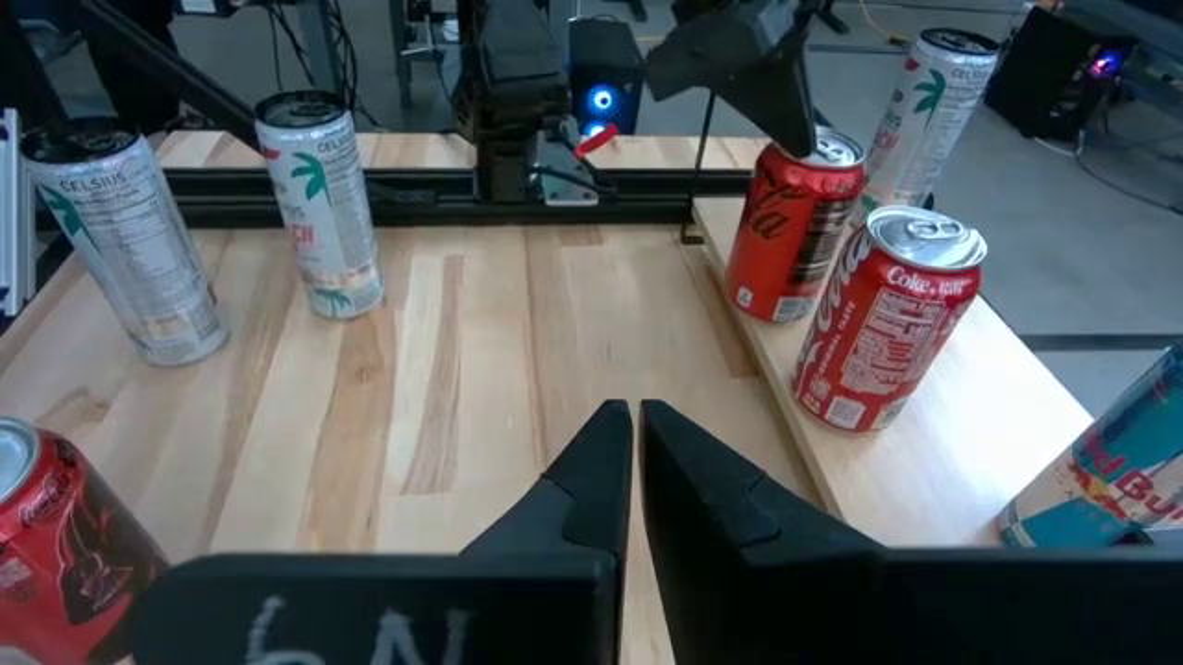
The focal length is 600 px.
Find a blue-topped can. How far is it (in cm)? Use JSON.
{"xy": [1106, 492], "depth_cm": 25.3}
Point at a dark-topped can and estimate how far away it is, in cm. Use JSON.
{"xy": [302, 119], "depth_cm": 36.3}
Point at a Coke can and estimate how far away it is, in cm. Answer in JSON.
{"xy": [803, 191], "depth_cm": 34.7}
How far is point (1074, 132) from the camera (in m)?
2.897
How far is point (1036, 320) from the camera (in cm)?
188.0
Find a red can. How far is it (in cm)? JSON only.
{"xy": [906, 279], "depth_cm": 27.9}
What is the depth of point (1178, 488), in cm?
23.1
